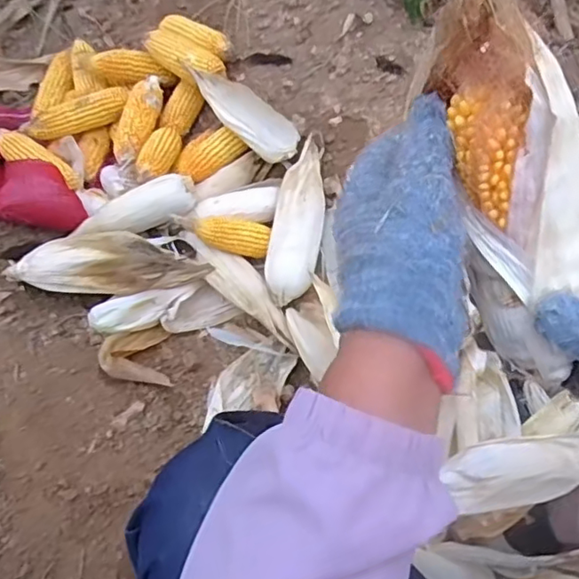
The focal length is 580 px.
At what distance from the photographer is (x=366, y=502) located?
0.245 metres

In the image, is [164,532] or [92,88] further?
[92,88]

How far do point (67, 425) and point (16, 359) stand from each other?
127 mm

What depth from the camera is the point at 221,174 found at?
92.8 centimetres

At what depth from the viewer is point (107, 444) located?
75.0 centimetres

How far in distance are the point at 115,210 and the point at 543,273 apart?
0.692m

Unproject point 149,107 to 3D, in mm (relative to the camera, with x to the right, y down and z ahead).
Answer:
(-232, -303, 960)

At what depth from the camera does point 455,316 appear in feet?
0.920

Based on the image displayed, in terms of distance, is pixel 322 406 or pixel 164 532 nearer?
pixel 322 406

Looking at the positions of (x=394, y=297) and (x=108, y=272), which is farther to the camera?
(x=108, y=272)

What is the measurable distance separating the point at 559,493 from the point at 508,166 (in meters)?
0.432

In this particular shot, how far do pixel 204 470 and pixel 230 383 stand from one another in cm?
51.8

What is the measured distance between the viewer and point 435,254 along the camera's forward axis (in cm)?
26.7

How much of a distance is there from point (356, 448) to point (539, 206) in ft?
0.483

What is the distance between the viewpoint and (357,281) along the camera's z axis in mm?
278

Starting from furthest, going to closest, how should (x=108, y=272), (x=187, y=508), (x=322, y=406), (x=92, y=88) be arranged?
(x=92, y=88)
(x=108, y=272)
(x=187, y=508)
(x=322, y=406)

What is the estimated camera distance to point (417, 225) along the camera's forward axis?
0.882ft

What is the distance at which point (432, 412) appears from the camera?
0.919 feet

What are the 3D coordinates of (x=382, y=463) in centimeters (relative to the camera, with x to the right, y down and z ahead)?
(4.0, 7.5, 25.1)

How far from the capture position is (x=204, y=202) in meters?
0.879

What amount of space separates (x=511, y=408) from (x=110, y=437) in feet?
1.637

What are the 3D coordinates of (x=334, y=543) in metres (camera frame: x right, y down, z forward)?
(0.018, 0.104, 0.237)

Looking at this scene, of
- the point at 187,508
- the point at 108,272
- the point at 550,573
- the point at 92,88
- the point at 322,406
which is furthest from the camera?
the point at 92,88
